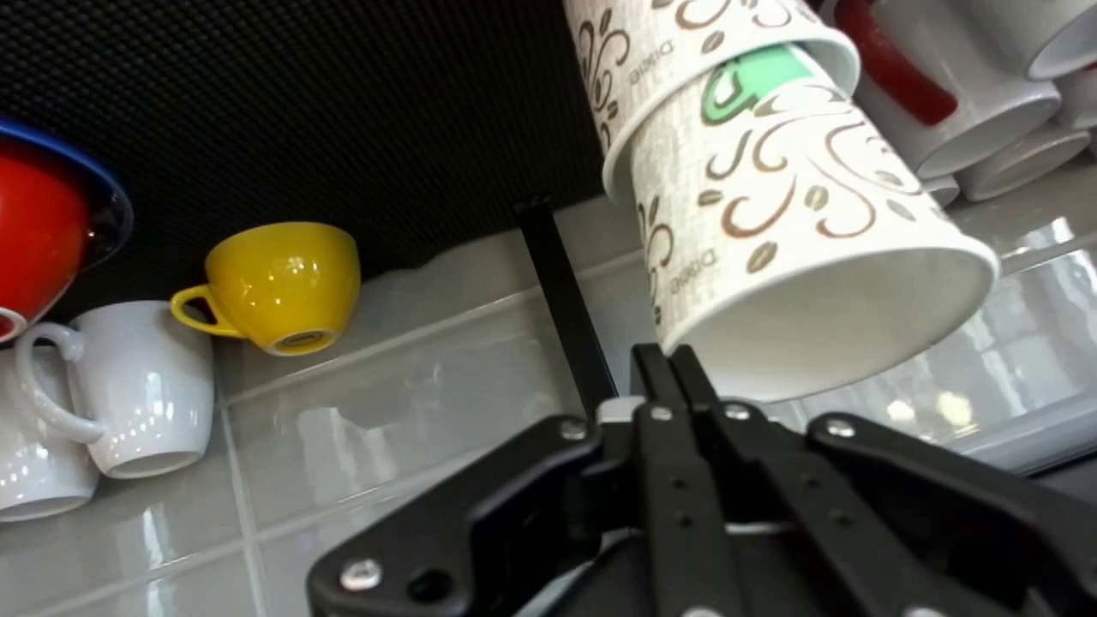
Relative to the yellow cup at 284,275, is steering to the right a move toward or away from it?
Away from

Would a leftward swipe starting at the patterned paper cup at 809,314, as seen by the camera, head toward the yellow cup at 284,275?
Yes

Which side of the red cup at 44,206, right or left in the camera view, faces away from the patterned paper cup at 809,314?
Left

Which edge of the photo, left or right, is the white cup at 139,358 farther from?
Right

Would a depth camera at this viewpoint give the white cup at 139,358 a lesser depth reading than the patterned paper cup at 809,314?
No

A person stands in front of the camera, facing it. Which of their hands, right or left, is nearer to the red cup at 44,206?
Right

